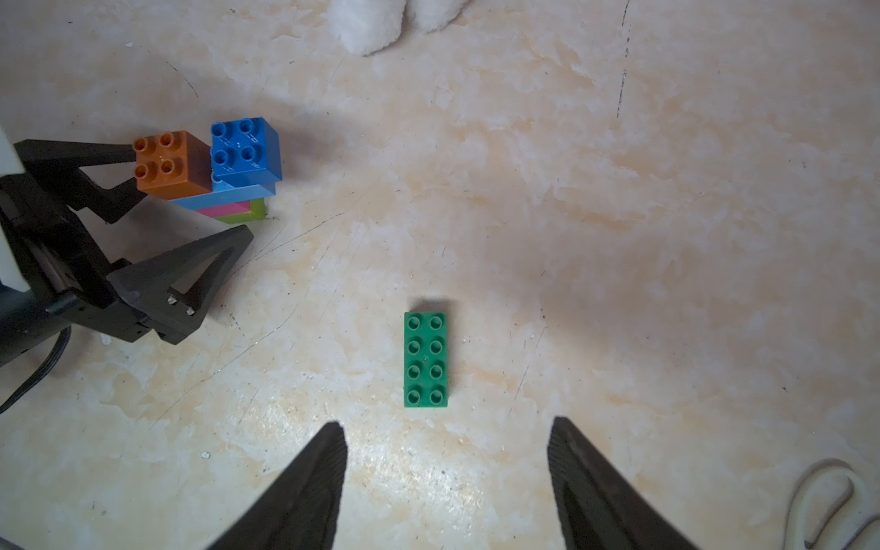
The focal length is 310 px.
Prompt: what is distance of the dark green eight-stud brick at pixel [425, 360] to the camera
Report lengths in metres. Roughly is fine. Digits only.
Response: 0.23

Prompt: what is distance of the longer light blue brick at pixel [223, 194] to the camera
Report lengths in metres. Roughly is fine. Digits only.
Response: 0.21

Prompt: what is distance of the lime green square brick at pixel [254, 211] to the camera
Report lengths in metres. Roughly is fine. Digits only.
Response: 0.25

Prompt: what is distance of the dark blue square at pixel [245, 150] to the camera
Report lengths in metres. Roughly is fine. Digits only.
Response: 0.19

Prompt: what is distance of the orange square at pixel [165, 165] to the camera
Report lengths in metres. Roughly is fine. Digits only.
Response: 0.19

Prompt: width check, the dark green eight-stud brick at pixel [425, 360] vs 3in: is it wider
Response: No.

